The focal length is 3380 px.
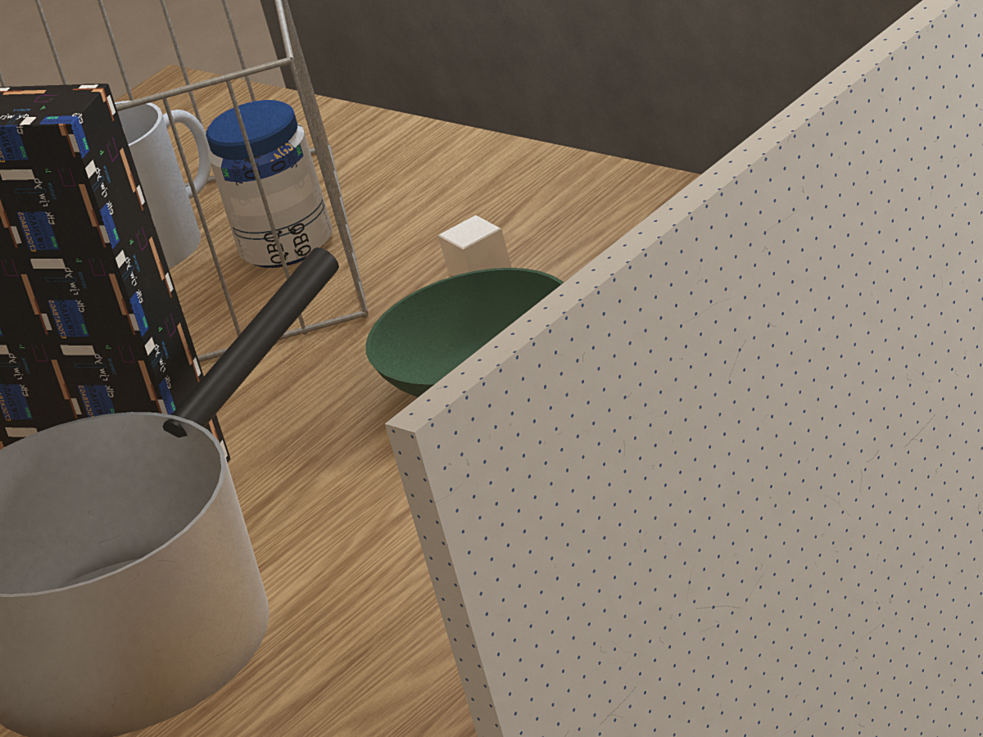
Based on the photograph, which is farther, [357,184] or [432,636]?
[357,184]

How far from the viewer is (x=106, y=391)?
2284 millimetres

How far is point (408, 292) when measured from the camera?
8.192 feet

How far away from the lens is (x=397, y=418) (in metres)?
1.61

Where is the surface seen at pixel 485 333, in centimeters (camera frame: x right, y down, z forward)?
(-0.4, -2.5, 240.7)

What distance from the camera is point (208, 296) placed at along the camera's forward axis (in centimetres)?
256.4

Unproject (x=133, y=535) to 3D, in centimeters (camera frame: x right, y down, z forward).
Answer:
(-23.9, 11.2, 225.5)

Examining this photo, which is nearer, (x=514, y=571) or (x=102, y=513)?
(x=514, y=571)

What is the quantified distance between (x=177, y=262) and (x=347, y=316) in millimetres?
204

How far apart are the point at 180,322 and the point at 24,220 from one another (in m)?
0.13

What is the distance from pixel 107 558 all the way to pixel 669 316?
26.10 inches

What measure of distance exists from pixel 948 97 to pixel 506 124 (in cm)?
105.1

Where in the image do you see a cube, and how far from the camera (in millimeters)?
(473, 246), 2467 millimeters

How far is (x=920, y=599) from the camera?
1.94 metres

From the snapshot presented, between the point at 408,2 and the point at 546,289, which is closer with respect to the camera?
the point at 546,289

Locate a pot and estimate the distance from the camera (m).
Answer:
[110,518], 2.248 m

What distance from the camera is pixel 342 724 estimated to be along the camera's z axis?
2057mm

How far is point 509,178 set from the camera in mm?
2614

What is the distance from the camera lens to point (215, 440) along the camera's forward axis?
2150 mm
